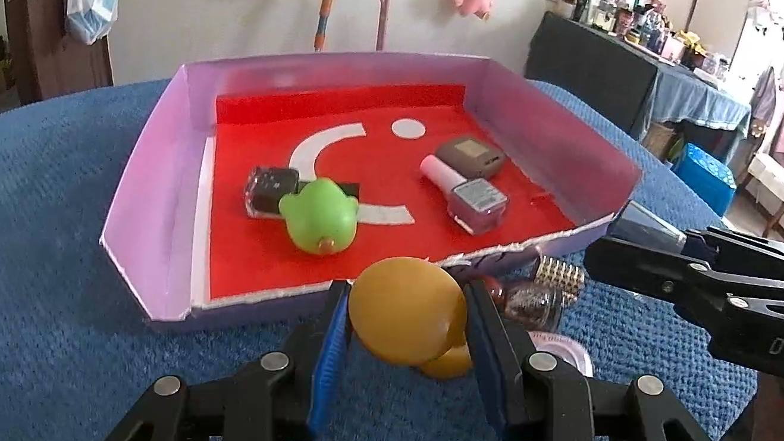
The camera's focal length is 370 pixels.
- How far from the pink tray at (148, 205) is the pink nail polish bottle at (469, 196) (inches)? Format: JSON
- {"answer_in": 8.0}
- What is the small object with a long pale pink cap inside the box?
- A nail polish bottle
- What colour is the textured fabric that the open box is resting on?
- Blue
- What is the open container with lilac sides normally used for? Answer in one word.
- Storage
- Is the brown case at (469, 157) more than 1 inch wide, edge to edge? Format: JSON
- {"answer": true}
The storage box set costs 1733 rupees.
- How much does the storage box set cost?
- The storage box set costs 1733 rupees.
